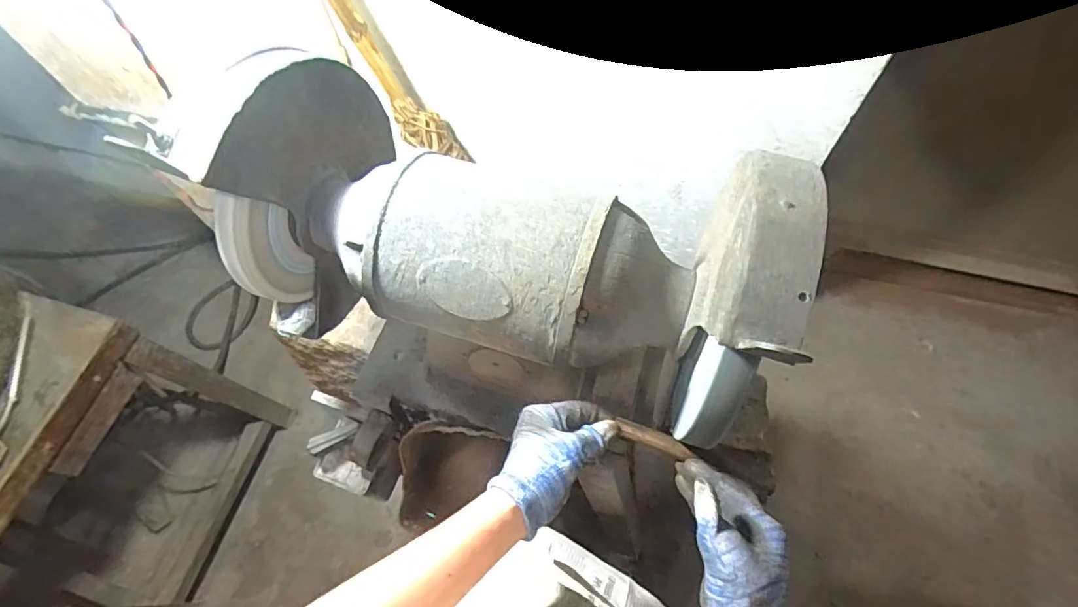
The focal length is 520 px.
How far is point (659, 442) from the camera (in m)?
0.440
